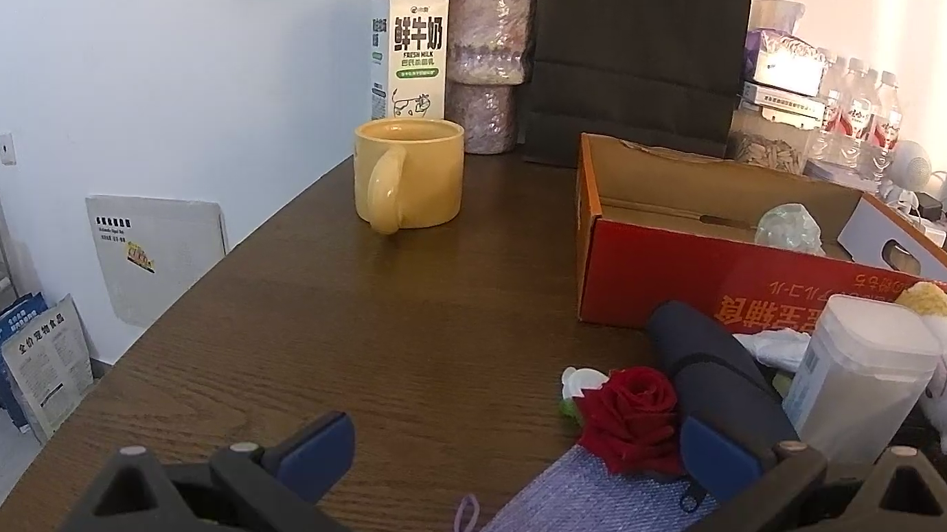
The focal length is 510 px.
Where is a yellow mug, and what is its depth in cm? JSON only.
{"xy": [406, 161], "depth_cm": 39.3}
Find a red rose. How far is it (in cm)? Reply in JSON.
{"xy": [631, 412], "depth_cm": 20.8}
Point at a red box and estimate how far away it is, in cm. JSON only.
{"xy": [665, 239], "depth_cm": 29.1}
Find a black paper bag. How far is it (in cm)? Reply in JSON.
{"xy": [643, 13], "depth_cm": 54.5}
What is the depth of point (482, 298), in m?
0.346
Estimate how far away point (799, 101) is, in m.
0.529
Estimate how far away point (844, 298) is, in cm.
21.1
